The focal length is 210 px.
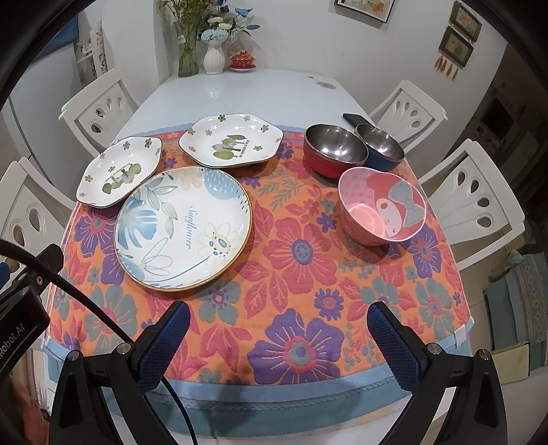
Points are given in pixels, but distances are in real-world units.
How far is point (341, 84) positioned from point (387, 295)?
1.055 m

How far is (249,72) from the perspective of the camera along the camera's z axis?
26.85 inches

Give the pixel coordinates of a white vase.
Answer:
[213, 58]

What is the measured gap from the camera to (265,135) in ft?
1.277

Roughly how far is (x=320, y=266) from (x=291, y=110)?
45.9 cm

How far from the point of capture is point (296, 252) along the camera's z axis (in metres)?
0.287

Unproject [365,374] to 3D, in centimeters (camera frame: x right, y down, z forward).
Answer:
(11.4, 16.7, 21.4)

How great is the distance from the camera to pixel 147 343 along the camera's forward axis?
0.226 feet

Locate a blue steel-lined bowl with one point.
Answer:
[380, 147]

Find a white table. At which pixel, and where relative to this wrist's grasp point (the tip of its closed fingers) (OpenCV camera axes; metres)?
(247, 92), offset (-0.094, -0.521, 0.420)

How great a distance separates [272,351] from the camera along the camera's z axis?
0.220 meters

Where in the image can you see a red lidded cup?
[243, 61]

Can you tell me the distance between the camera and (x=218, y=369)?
7.92 inches

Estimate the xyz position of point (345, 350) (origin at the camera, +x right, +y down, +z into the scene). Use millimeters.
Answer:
(87, 133, 230)

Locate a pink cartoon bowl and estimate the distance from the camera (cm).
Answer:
[382,208], 33.0 cm

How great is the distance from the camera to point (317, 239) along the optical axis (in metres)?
0.301

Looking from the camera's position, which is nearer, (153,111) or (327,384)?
(327,384)

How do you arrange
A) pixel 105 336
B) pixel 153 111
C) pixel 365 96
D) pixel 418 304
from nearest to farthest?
pixel 105 336
pixel 418 304
pixel 153 111
pixel 365 96

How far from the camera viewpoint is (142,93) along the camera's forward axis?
0.573 meters

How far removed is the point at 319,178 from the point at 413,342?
339 mm

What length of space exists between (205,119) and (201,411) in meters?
0.497

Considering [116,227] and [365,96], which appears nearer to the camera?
[116,227]

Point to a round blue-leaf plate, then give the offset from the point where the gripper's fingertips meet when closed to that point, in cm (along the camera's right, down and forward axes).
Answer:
(183,227), offset (-13.0, -5.8, 14.7)
